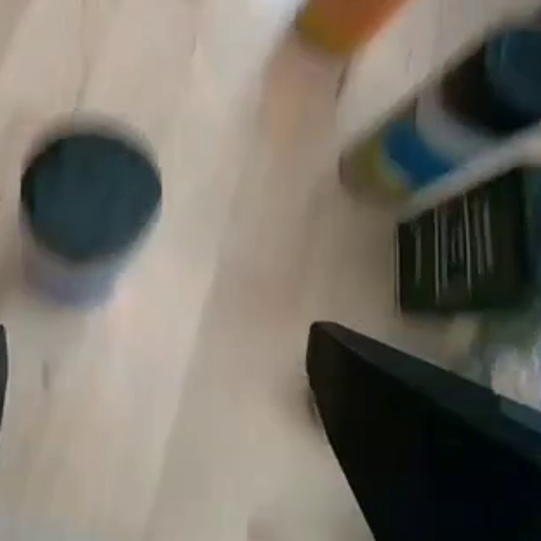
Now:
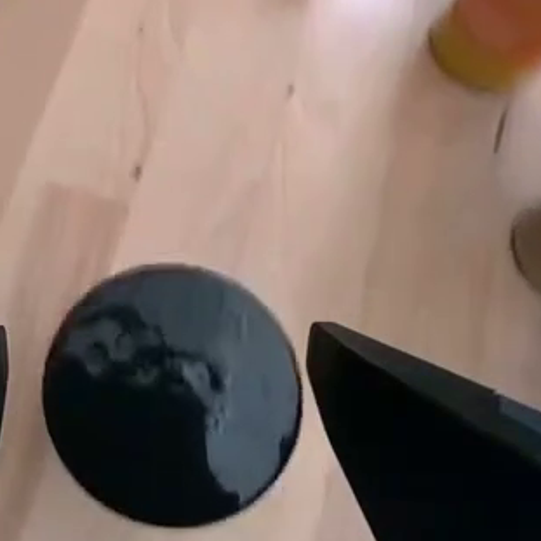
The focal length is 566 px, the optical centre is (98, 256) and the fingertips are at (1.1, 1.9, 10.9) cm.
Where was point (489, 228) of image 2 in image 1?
[326, 153]
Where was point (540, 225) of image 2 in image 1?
[358, 149]
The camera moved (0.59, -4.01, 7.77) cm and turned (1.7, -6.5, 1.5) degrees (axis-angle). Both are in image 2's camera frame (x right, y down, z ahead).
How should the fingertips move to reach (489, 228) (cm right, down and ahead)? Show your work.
Match in image 1: (326, 153)
Lens distortion: small
Without the rotation = (326, 153) rotated by (-1.7, 6.5, -1.5) degrees = (400, 158)
Parallax in x = 400 - 489 = -89 px
Pixels from centre = 400 - 98 = 302 px
Depth = (focal length × move right - pixels from centre × move ahead) / parallax = (566 × 0.59 - 302 × 7.77) / (-89) = (333.94 - 2346.54) / (-89) = -2012.6 / (-89) = 22.6 cm
Right of the camera ≈ 15.8 cm
Down from the camera ≈ -1.1 cm
Offset = (right, down, depth) - fingertips = (15.8, -1.1, 22.6) - (1.1, 1.9, 10.9) = (14.7, -3.0, 11.7) cm
Between the fingers? no
